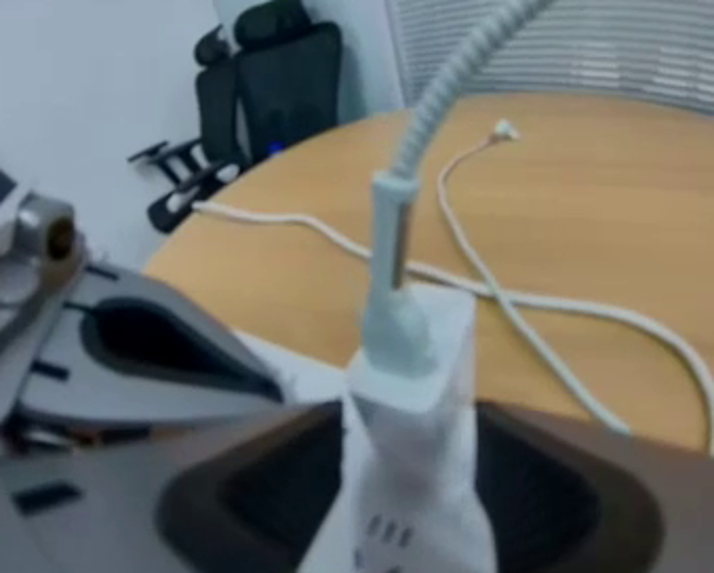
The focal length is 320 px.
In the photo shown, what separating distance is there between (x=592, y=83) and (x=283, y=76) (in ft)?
3.276

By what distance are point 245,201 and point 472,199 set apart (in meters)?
0.332

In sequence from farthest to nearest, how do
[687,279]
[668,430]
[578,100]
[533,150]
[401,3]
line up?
[401,3], [578,100], [533,150], [687,279], [668,430]

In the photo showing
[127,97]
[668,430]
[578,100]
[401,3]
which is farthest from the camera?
[127,97]

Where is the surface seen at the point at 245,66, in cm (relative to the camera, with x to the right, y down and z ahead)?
(-46.6, -85.0, 106.1)

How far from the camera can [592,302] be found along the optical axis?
0.179 meters

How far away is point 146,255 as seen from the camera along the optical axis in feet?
5.649

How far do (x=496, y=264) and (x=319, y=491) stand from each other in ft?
0.655

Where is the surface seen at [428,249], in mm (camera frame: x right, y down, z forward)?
(61, -31, 265)

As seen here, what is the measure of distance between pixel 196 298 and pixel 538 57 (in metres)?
0.844

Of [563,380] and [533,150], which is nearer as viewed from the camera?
[563,380]

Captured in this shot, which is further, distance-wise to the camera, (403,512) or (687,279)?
(687,279)

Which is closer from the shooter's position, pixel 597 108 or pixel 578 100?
pixel 597 108

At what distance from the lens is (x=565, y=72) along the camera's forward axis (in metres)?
0.540

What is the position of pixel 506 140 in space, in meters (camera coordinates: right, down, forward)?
(0.219, -0.216, 0.404)

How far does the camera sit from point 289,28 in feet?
2.946

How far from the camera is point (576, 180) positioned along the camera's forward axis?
28.5 cm

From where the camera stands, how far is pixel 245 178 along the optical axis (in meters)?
0.554

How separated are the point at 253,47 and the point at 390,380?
136.8 centimetres

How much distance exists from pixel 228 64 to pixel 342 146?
115.3 cm

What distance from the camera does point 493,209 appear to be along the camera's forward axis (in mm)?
284

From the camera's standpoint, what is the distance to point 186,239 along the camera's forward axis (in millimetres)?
417

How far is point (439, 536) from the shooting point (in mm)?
104
